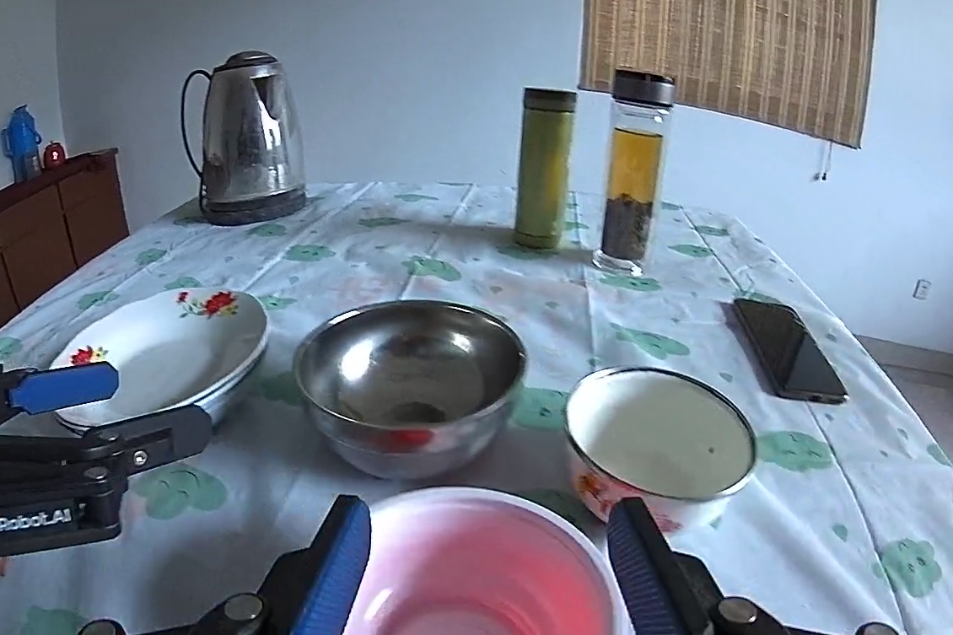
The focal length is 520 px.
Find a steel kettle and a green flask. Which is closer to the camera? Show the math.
Steel kettle: at (250, 142), depth ~ 61.6 cm
Green flask: at (549, 176), depth ~ 54.4 cm
Comparison: 54.4 < 61.6
Answer: green flask
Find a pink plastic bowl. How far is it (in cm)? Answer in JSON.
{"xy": [473, 619], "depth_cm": 21.0}
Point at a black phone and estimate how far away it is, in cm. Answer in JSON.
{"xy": [789, 349], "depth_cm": 41.1}
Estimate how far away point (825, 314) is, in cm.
49.2
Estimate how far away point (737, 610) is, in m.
0.073
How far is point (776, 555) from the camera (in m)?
0.240
